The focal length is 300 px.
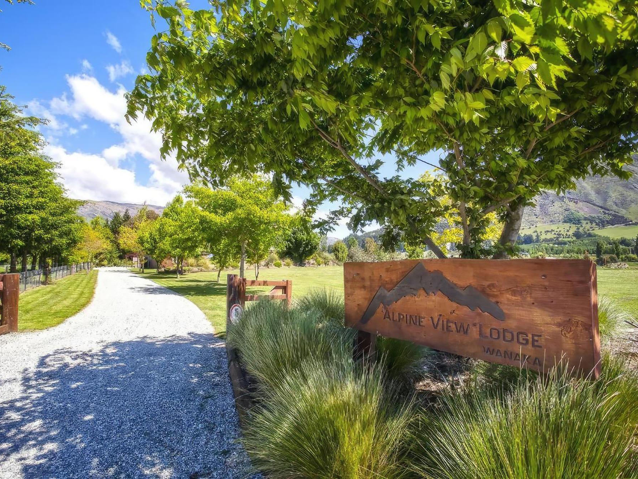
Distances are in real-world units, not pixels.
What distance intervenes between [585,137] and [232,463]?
4902 mm

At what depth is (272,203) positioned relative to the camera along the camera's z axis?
1723 centimetres

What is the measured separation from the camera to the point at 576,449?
1551mm

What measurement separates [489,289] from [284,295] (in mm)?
5513

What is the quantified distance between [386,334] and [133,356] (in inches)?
201

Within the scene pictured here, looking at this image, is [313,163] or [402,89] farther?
[313,163]

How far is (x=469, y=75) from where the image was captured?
213cm

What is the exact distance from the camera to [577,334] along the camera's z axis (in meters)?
2.13

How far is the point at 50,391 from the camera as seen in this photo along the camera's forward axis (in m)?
4.13

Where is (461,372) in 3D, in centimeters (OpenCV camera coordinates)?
(195, 183, 423)

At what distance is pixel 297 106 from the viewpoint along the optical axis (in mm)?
2185

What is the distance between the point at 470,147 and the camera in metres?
3.07

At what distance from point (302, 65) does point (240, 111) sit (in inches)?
67.6

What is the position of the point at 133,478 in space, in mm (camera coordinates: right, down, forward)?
(-1601, 2055, 2559)

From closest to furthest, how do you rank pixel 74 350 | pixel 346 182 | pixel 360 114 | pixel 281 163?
pixel 360 114 → pixel 281 163 → pixel 346 182 → pixel 74 350

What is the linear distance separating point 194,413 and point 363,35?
4.44m

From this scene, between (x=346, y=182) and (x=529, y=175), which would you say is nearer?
(x=529, y=175)

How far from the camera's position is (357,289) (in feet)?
13.1

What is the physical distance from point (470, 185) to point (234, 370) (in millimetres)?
4097

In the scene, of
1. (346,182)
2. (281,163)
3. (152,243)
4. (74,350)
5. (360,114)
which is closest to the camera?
(360,114)

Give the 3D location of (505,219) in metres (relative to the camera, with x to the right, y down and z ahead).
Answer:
(2.53, -0.27, 4.21)

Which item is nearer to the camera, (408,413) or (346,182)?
(408,413)

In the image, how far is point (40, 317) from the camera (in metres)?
8.86
